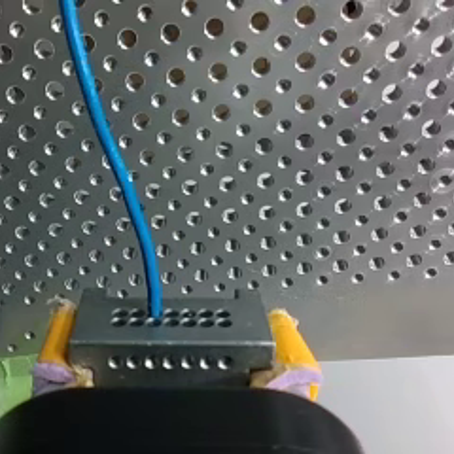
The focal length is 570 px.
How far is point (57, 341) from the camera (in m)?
0.121
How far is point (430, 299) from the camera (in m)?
0.337
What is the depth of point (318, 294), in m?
0.340
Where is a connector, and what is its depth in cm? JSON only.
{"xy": [169, 345], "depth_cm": 11.4}
